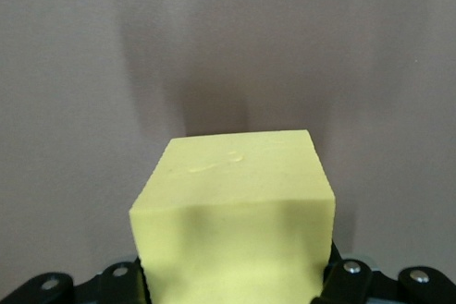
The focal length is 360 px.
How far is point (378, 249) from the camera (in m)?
0.207
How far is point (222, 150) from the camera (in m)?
0.139
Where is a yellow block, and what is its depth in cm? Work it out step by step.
Location: (231, 215)
Endpoints: (132, 226), (332, 226)
Apparent size = 332 − 132 = 200 px
Physical size ≈ 5.9 cm
Distance = focal length × physical size / apparent size = 360 × 5.9 / 200 = 10.6 cm
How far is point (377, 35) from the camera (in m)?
0.175
